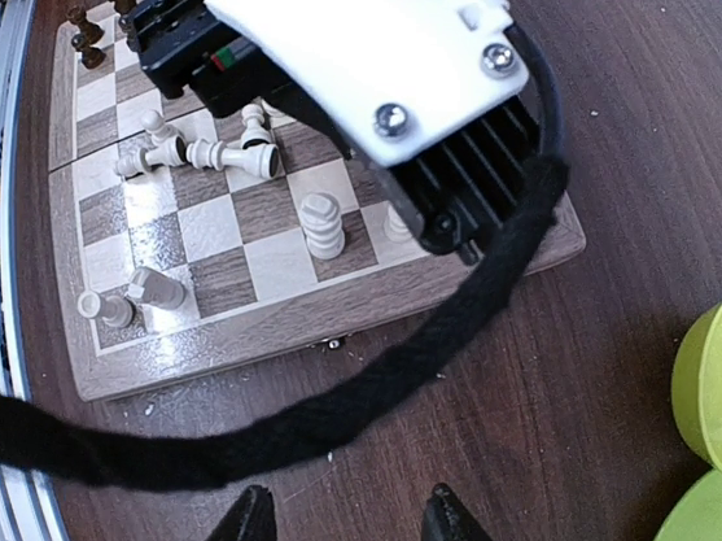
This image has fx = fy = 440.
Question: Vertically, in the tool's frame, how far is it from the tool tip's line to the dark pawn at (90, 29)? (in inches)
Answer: Up by 5.7 inches.

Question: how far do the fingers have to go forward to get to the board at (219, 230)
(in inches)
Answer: Roughly 5.7 inches.

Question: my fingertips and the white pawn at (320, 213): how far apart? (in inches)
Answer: Roughly 4.1 inches.

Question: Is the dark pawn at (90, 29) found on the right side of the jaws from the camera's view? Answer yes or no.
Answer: No.

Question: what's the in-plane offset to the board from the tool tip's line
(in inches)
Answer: Left by 2.5 inches, then up by 0.7 inches.

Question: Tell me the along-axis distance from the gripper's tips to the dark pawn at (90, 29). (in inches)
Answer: Roughly 9.0 inches.

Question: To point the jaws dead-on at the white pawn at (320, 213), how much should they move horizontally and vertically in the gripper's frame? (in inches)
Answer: Left by 0.4 inches, then up by 1.6 inches.

